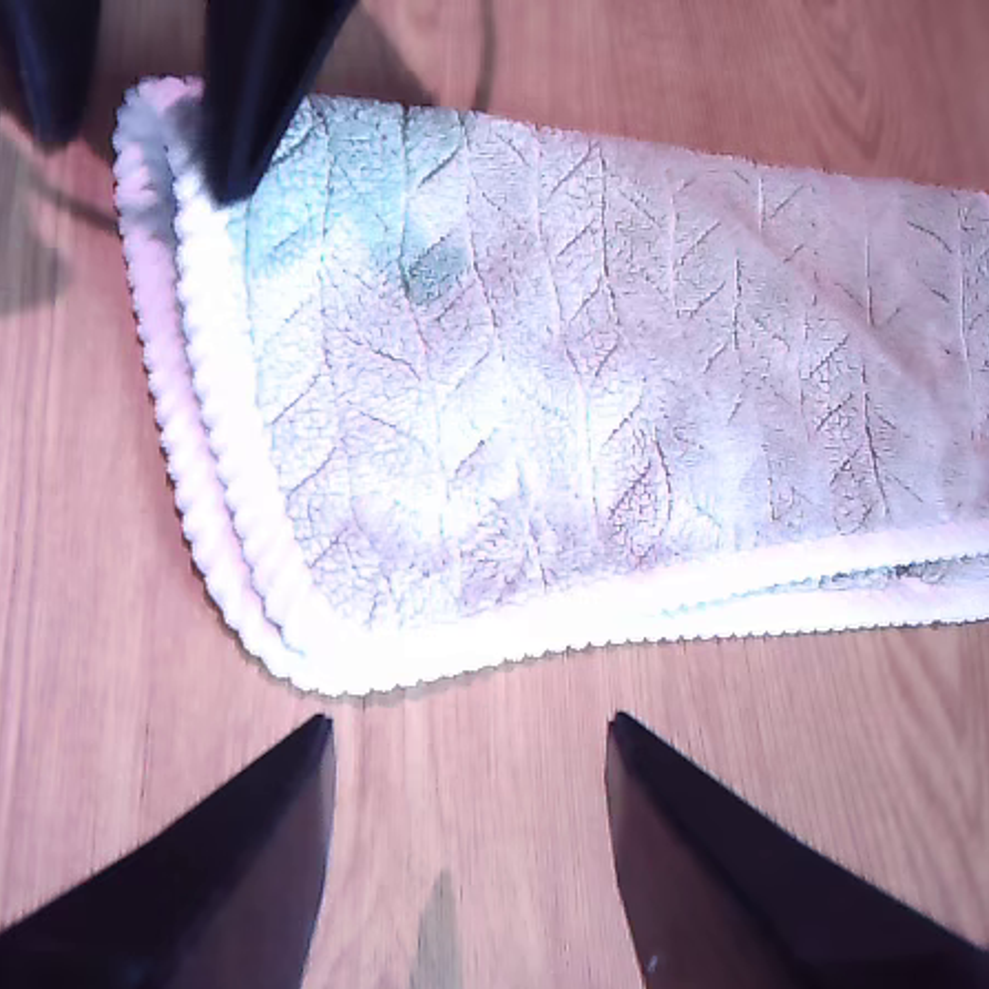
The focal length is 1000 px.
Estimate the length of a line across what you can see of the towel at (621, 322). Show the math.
True size ~ 13.3 cm
Endpoints: (611, 140), (640, 639)
Apparent size = sqrt((640 - 611)**2 + (639 - 140)**2) = 500 px
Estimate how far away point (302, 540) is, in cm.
19.9
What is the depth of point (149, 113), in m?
0.20
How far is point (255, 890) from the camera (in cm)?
9.5
